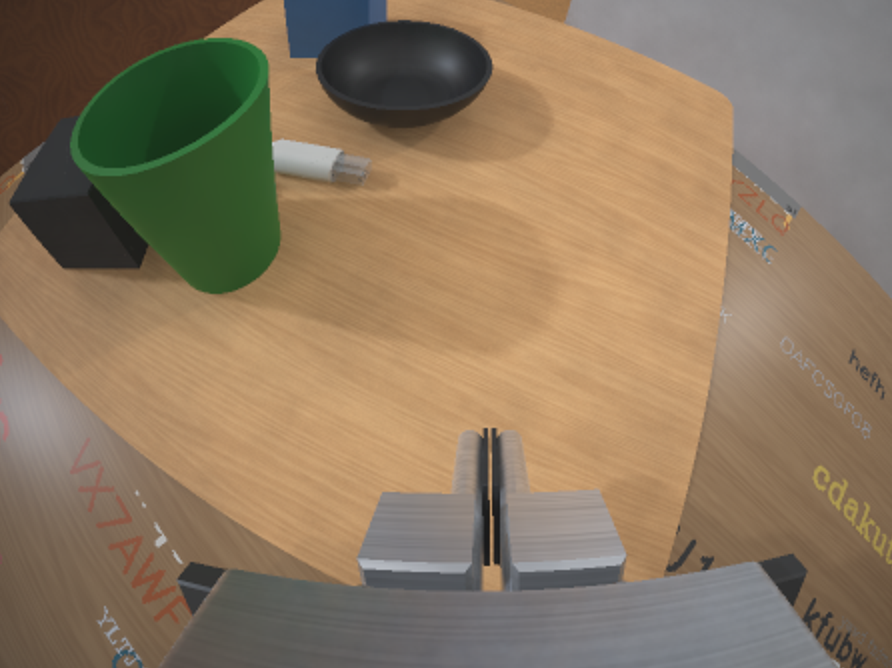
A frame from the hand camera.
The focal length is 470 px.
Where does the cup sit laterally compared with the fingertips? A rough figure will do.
8 cm to the left

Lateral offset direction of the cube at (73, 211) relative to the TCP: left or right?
left

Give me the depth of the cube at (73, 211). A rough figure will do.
roughly 13 cm

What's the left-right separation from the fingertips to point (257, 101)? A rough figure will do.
7 cm to the left

